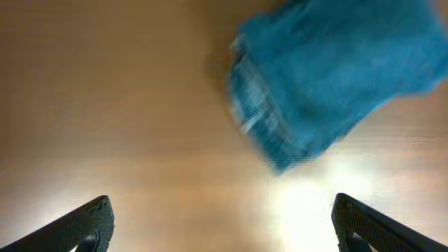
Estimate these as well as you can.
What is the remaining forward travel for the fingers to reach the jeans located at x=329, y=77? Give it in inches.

8.0

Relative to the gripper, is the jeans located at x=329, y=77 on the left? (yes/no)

no

